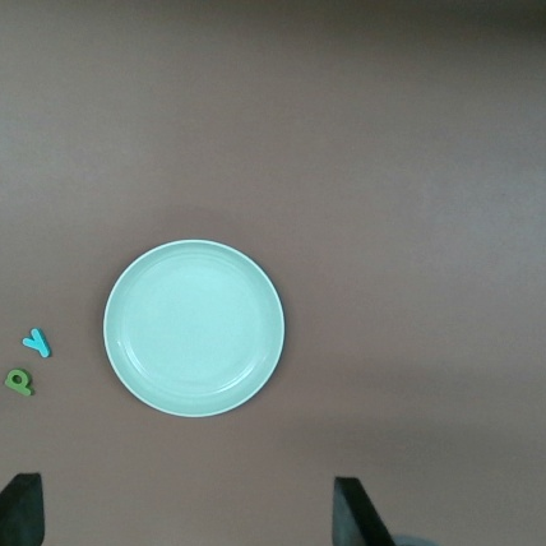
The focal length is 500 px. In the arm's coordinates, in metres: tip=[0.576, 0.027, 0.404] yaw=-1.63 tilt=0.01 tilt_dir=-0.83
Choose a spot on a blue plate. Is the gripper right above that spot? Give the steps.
Blue plate: at (194, 319)
Where the gripper would land: (209, 322)
Error right in the image: about -0.016 m
Error up in the image: about 0.004 m
Image right, in the arm's axes = (cos(yaw), sin(yaw)) = (cos(-1.63), sin(-1.63)) = (-0.059, -0.998)
Image up, in the arm's axes = (-sin(yaw), cos(yaw)) = (0.998, -0.059)
Move = error right * image right + error up * image up = -0.016 * (-0.059, -0.998) + 0.004 * (0.998, -0.059) = (0.005, 0.016) m
New position = tip + move = (0.576, 0.027) + (0.005, 0.016) = (0.581, 0.043) m
Length of the move = sqrt(0.005^2 + 0.016^2) = 0.017 m
Lined up (within 0.02 m)? 0.017 < 0.02, so yes
